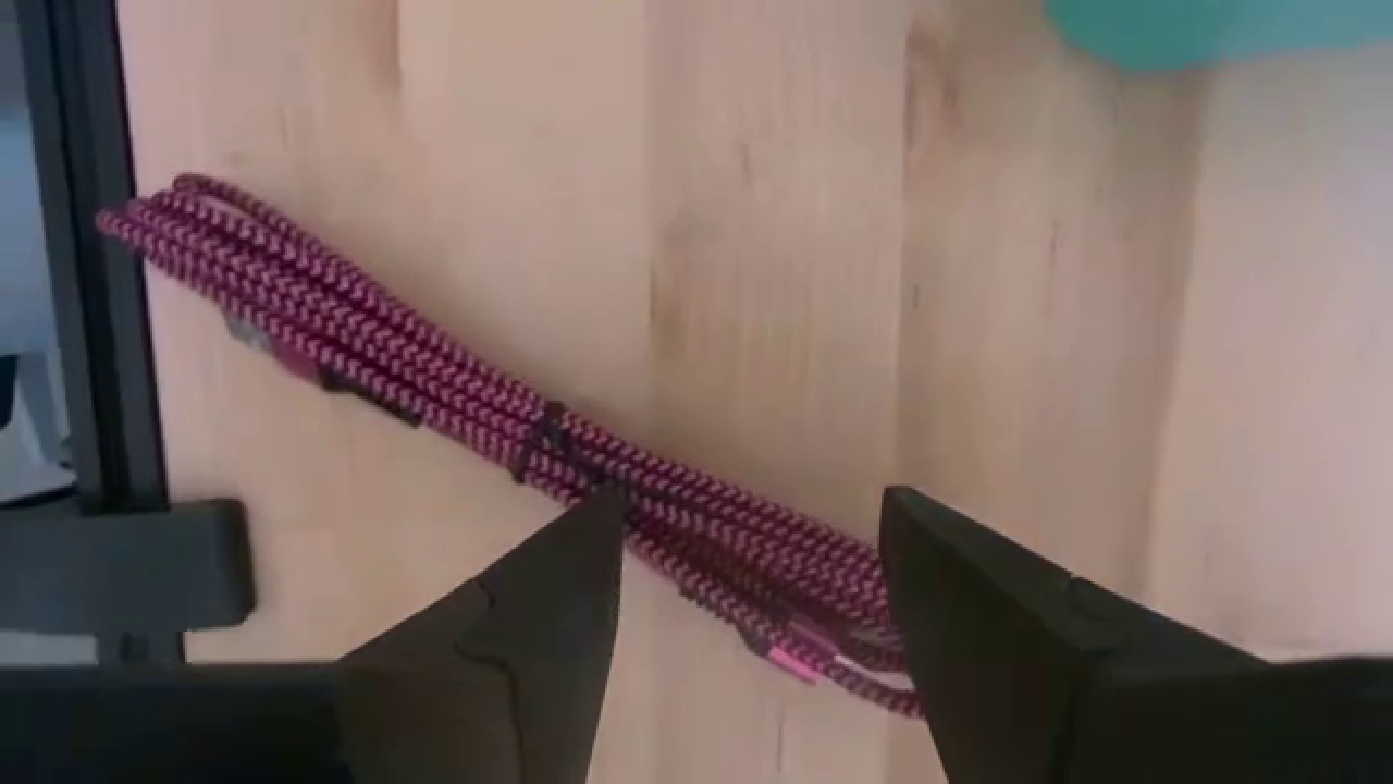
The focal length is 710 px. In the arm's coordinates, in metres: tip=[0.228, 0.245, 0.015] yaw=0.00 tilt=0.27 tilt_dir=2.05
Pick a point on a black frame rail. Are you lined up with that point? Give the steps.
Black frame rail: pixel (88, 260)
Where the gripper would land: (760, 500)
Error right in the image ~ -0.138 m
Error up in the image ~ 0.042 m
Image right, in the arm's axes = (cos(yaw), sin(yaw)) = (cos(0.00), sin(0.00)) = (1.000, 0.000)
Image up, in the arm's axes = (-sin(yaw), cos(yaw)) = (0.000, 1.000)
Move = error right * image right + error up * image up = -0.138 * (1.000, 0.000) + 0.042 * (0.000, 1.000) = (-0.138, 0.042) m
Goal = tip + move = (0.228, 0.245) + (-0.138, 0.042) = (0.090, 0.287) m
Distance to move = sqrt((-0.138)**2 + 0.042**2) = 0.144 m
Lined up (within 0.02 m)? 0.144 >= 0.02, so no
